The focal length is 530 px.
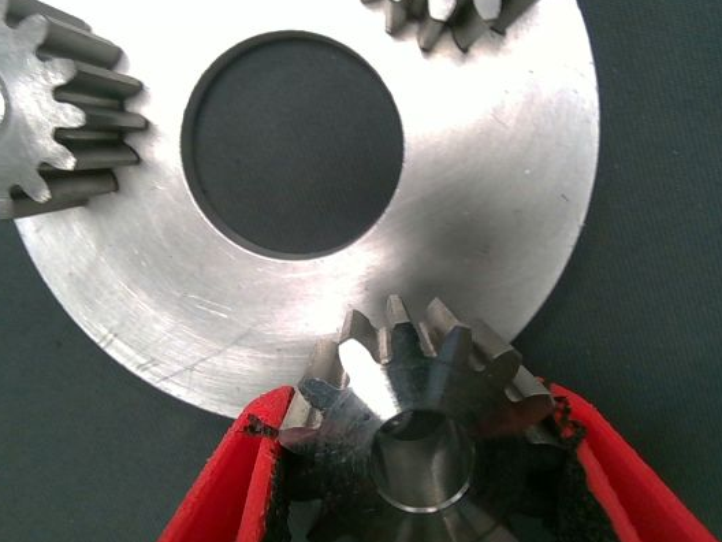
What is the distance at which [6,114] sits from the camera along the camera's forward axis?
9.4 cm

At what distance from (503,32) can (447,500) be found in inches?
3.70

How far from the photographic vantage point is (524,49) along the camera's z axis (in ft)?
0.370

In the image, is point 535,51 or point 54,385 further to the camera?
point 54,385

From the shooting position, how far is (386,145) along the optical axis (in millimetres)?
123

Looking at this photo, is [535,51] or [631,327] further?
[631,327]

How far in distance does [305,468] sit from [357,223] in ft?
0.206

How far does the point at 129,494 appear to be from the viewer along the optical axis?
0.148 m

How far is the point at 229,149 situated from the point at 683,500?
15.4 centimetres

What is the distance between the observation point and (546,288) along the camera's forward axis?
0.411ft

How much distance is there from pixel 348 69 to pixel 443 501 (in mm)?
92

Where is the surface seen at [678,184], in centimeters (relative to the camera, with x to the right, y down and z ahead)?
(7.7, -2.1, 12.5)

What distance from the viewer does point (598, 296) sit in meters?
0.131

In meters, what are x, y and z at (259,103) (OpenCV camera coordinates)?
(-0.024, -0.039, 0.123)

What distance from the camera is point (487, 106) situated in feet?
0.380

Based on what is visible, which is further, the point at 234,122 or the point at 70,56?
the point at 234,122

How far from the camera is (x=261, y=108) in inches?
4.85
